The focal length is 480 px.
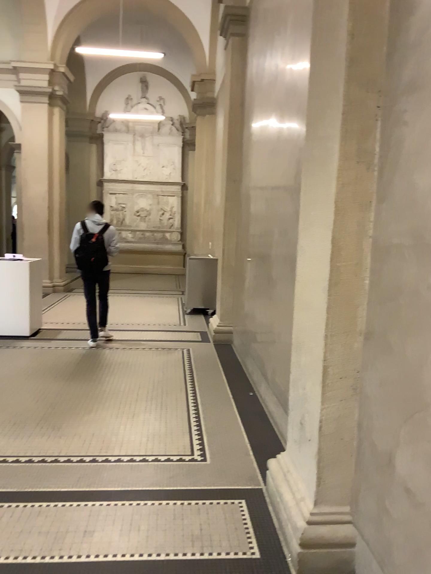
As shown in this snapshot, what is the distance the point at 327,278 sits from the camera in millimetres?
2094

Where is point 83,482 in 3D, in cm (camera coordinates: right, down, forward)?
(-78, 115, 279)

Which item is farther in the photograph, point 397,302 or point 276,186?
point 276,186

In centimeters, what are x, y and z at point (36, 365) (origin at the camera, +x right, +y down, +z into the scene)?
(-184, 82, 488)

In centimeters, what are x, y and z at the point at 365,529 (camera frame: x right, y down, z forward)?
(63, 103, 203)

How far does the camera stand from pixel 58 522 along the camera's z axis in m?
2.42

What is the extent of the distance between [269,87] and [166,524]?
3357 millimetres

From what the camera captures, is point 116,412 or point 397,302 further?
point 116,412

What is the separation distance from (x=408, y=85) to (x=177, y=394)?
3287 mm

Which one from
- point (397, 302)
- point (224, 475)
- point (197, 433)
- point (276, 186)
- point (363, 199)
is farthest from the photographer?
point (276, 186)

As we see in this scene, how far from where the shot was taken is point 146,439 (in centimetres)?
340

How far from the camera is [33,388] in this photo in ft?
14.1

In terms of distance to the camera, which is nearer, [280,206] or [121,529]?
[121,529]

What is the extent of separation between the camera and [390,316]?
1.84 meters

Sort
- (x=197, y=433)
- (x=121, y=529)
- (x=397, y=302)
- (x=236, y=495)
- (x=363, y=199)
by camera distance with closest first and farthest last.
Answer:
(x=397, y=302)
(x=363, y=199)
(x=121, y=529)
(x=236, y=495)
(x=197, y=433)

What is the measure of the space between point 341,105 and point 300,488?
1.77 metres

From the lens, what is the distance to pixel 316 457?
85.2 inches

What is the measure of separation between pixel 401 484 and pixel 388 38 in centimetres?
172

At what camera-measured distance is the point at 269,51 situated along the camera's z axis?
4031 millimetres

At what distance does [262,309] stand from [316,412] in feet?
7.55

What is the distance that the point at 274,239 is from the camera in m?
3.91

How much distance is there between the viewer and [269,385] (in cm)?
410

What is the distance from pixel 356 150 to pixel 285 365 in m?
1.82
